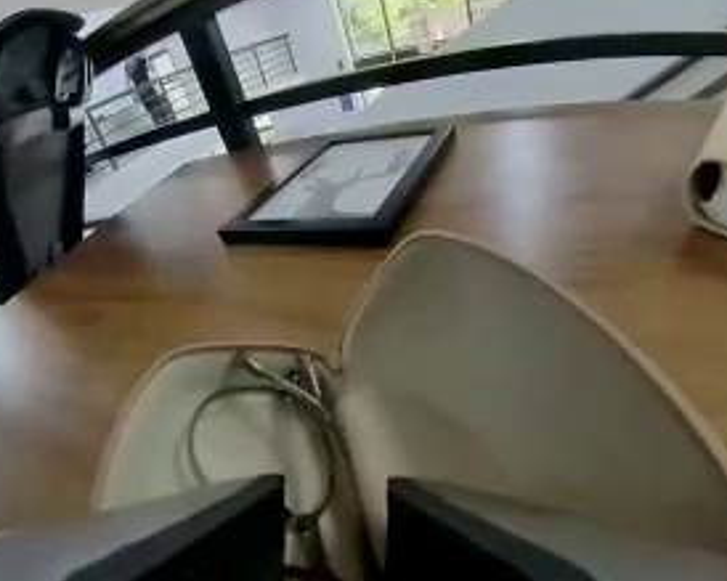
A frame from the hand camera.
1. In this photo, does the spot at pixel [619, 179] lie less than 600 millimetres from the point the shot was taken from?
Options: No | Yes
Yes
2. Is the spot at pixel [468, 226] in front of the spot at pixel [680, 266], as seen from the camera?
Options: Yes | No
No
3. closer one? the spot at pixel [539, 256] / the spot at pixel [30, 160]
Options: the spot at pixel [30, 160] | the spot at pixel [539, 256]
the spot at pixel [539, 256]
4. Which of these two is further from the camera: the spot at pixel [566, 14], the spot at pixel [348, 192]?
Options: the spot at pixel [348, 192] | the spot at pixel [566, 14]
the spot at pixel [566, 14]
5. How far is the spot at pixel [30, 160] located from the spot at pixel [348, 192]?
Options: 128 millimetres | 254 millimetres | 507 millimetres
507 millimetres
